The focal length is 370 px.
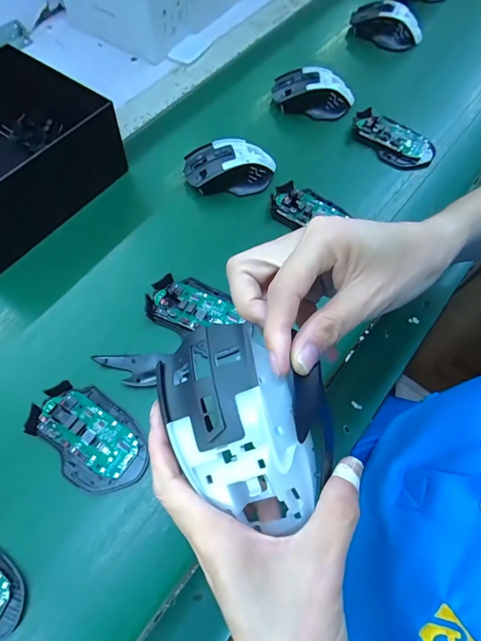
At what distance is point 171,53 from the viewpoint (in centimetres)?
60.4

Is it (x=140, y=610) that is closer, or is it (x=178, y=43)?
(x=140, y=610)

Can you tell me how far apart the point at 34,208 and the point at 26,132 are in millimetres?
149

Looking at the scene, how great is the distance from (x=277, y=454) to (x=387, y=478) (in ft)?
0.50

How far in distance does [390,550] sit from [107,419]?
0.25 metres

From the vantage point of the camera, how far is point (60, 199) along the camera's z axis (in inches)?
17.23

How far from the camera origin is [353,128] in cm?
54.3

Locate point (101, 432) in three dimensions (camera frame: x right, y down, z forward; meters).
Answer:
(-0.128, 0.105, 0.320)

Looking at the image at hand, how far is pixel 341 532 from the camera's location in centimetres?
15.9

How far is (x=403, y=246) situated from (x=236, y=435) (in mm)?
128

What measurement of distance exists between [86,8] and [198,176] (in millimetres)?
385

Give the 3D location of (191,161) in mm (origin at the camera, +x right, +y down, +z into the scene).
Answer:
(-65, -198, 481)

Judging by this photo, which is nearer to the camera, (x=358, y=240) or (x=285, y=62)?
(x=358, y=240)

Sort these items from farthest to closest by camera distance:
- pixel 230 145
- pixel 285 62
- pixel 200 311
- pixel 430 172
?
1. pixel 285 62
2. pixel 430 172
3. pixel 230 145
4. pixel 200 311

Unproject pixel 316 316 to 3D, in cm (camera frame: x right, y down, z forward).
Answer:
(3.7, 0.0, 18.7)

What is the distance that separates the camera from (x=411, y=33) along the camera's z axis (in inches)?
24.85

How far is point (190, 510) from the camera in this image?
16.7cm

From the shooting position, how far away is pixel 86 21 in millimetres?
614

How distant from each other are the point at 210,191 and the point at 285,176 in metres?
0.10

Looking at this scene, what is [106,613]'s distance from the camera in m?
0.27

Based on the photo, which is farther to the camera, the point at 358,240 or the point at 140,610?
the point at 140,610

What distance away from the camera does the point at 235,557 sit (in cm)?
15.5

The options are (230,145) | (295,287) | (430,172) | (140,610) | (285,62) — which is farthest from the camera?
(285,62)
